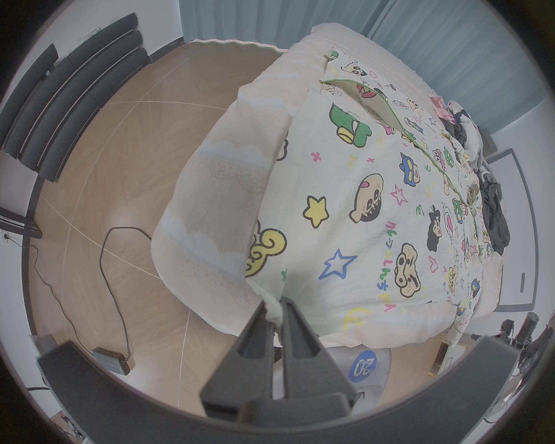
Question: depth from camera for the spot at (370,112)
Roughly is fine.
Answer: Around 6 in.

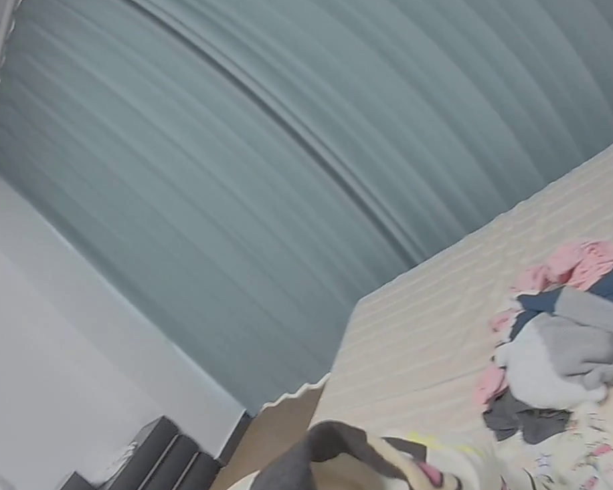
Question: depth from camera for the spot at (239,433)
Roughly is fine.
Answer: Around 86 in.

